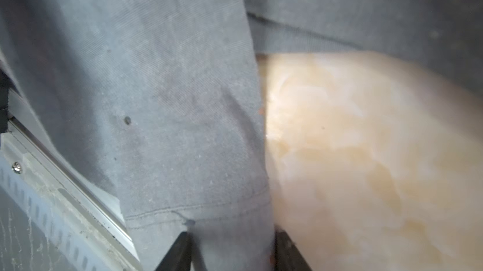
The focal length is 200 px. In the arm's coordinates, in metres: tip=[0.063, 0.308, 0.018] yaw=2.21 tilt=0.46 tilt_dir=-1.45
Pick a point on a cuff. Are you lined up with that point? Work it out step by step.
Cuff: at (231, 261)
Where the gripper would land: (228, 243)
Error right in the picture ≈ 0.003 m
Error up in the picture ≈ -0.004 m
Picture right, in the arm's axes = (cos(yaw), sin(yaw)) = (cos(2.21), sin(2.21)) = (-0.597, 0.803)
Picture up, in the arm's axes = (-sin(yaw), cos(yaw)) = (-0.803, -0.597)
Move = error right × picture right + error up × picture up = 0.003 × (-0.597, 0.803) + (-0.004) × (-0.803, -0.597) = (0.001, 0.005) m
Target = tip + move = (0.063, 0.308) + (0.001, 0.005) = (0.064, 0.313) m
Distance to move = √(0.001² + 0.005²) = 0.005 m
Lined up (within 0.02 m)? 0.005 < 0.02, so yes
